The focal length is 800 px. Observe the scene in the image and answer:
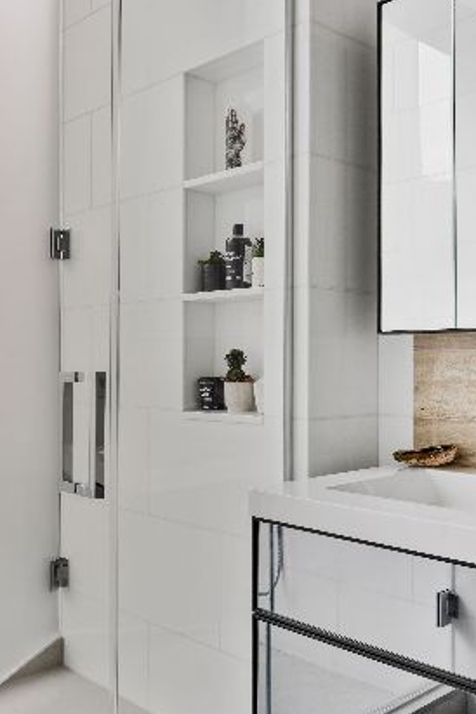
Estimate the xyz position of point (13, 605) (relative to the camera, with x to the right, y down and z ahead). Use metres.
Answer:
(-0.53, 0.58, 1.89)

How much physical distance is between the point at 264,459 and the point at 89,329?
0.50 metres

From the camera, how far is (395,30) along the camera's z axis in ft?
6.08

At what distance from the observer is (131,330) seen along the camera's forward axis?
1666 millimetres

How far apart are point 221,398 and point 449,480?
53 centimetres

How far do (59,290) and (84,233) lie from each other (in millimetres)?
158

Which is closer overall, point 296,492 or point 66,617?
point 296,492

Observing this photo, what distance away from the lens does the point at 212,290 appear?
1772 mm

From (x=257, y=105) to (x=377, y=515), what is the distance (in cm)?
100

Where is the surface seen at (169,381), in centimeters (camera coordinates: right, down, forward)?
(-15, 5, 171)

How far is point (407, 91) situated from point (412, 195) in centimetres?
24

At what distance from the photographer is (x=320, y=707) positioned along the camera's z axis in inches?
58.1

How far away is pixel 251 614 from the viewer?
166cm

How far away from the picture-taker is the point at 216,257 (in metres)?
1.79

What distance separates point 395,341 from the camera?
6.48ft

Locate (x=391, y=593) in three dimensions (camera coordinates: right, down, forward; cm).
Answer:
(26, 40, 135)

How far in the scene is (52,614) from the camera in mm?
1877

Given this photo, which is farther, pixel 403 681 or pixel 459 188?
pixel 459 188

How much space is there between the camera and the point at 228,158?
1.82 meters

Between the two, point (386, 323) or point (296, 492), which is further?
point (386, 323)

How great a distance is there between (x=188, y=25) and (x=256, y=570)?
3.79 feet
